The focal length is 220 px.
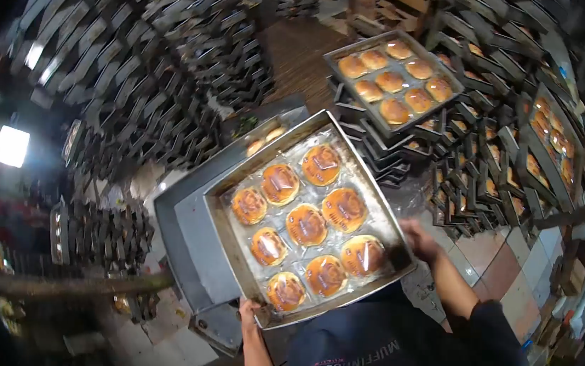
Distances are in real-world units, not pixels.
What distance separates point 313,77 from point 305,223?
169.6 centimetres

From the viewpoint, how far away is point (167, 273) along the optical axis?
1.25 m

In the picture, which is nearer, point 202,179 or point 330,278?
point 330,278

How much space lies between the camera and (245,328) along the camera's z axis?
46.4 cm

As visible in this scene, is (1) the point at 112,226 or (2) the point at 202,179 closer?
(2) the point at 202,179

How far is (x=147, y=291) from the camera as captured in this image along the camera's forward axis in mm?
1326

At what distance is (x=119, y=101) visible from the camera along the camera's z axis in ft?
2.45

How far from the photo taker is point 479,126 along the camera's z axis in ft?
2.65

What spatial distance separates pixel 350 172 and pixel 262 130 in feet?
1.45

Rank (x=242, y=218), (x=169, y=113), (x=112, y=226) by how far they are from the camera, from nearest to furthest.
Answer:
(x=242, y=218)
(x=169, y=113)
(x=112, y=226)

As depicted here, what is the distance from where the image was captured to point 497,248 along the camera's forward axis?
43.48 inches

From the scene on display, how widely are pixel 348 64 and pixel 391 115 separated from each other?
0.27 meters

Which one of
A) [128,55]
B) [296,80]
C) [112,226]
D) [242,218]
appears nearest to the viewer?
[242,218]

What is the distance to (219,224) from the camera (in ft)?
2.01

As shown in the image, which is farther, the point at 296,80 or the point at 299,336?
the point at 296,80

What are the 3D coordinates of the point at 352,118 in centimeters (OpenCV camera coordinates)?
(25.7, -27.7, 88.5)

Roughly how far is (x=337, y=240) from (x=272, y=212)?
0.602 feet

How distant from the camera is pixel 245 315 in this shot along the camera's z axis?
0.47 meters

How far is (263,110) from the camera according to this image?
67.58 inches

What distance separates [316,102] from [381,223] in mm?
1398

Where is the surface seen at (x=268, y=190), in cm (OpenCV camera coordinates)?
(-6.1, 1.9, 54.2)

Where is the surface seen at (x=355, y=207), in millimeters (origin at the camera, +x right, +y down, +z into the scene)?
(137, 53, 458)

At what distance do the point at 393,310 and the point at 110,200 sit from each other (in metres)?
3.03
